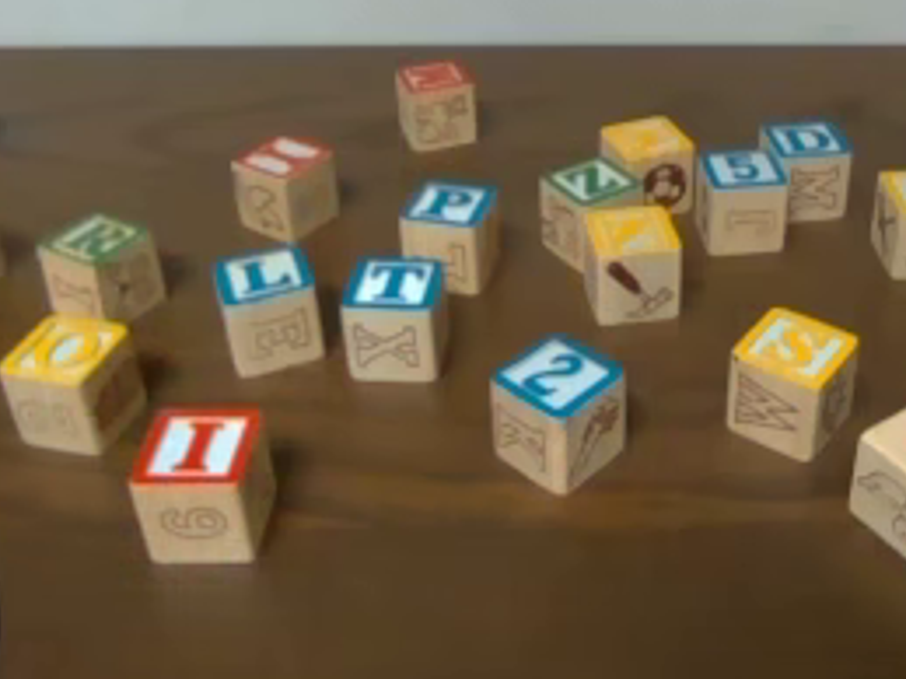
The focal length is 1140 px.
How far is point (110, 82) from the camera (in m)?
0.598
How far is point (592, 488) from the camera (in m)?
0.341
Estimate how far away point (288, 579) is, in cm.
31.3
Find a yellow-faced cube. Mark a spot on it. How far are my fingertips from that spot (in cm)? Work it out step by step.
Where the fingertips would meet: pixel (553, 618), depth ≈ 9.5 cm
Yellow-faced cube: pixel (788, 400), depth ≈ 34.0 cm
Forward = object depth - fingertip depth = 34.0 - 9.5 = 24.5 cm
Right of the fingertips ≈ 7.0 cm
Down from the fingertips ≈ 2.5 cm
Total distance = √(forward² + right² + down²) = √(24.5² + 7.0² + 2.5²) = 25.6 cm
